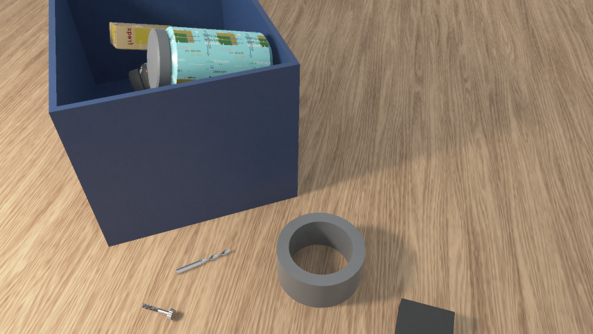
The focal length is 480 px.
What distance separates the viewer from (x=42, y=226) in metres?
0.641

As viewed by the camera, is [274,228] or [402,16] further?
[402,16]

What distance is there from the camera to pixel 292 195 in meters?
0.679

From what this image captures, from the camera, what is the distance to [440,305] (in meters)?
0.565

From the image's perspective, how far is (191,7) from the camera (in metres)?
0.831

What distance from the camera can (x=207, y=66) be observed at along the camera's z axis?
1.743 ft

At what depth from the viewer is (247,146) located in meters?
0.585

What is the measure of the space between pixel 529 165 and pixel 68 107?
642 mm

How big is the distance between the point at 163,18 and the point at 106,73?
145mm

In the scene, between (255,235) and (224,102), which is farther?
(255,235)

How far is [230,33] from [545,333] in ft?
1.630

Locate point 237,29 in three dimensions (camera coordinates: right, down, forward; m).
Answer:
(-0.095, -0.221, 0.771)

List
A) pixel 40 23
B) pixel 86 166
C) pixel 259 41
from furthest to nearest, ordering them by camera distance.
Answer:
pixel 40 23 > pixel 259 41 > pixel 86 166

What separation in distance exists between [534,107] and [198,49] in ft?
2.004

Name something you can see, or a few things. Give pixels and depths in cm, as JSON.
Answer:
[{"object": "jar", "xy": [202, 54], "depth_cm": 52.7}, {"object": "bolt", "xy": [168, 313], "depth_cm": 54.2}]

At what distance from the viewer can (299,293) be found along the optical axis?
55.0 cm

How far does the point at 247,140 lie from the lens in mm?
578

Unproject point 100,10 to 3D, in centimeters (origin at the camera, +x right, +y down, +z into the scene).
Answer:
(-32.0, -25.5, 78.1)
